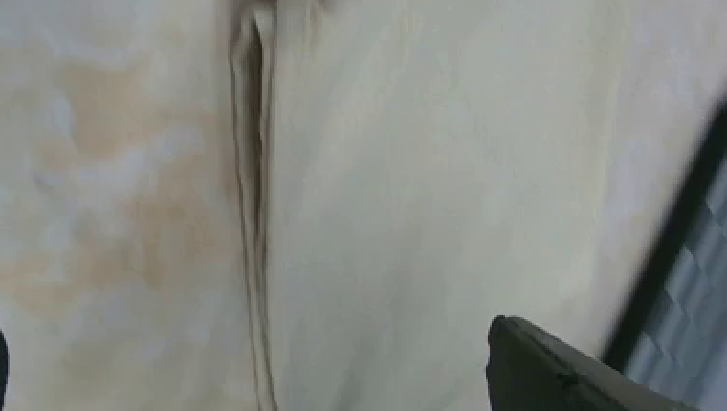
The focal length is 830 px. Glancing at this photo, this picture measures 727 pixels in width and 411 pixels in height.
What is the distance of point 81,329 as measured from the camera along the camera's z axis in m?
0.230

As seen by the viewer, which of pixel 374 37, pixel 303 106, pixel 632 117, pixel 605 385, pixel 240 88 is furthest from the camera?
pixel 632 117

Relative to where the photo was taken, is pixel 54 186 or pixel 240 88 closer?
pixel 54 186

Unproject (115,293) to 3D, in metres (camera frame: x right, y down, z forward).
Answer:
(-0.073, 0.026, 0.236)

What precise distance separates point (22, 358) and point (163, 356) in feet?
0.177

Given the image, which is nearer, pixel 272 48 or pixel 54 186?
pixel 54 186

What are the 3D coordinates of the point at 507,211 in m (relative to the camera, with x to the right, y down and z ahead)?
(0.069, 0.003, 0.422)

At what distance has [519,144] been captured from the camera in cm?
40.8

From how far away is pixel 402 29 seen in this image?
12.14 inches

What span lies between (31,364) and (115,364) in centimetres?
3.1

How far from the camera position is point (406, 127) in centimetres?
32.9

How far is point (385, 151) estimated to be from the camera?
12.76 inches

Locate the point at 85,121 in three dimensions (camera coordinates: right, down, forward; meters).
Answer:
(-0.073, -0.022, 0.209)

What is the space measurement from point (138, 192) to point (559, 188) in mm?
287

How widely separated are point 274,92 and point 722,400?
832 mm

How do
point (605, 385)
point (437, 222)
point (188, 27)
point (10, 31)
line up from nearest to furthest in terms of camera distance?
point (605, 385) → point (10, 31) → point (188, 27) → point (437, 222)

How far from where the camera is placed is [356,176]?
0.314 meters

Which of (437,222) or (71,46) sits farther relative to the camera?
(437,222)

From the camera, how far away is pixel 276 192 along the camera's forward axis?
273 mm

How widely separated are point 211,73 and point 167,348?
0.296 feet

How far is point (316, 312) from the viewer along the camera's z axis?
1.059 ft

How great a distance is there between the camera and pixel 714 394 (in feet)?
3.074

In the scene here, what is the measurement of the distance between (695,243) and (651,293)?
2.19 inches
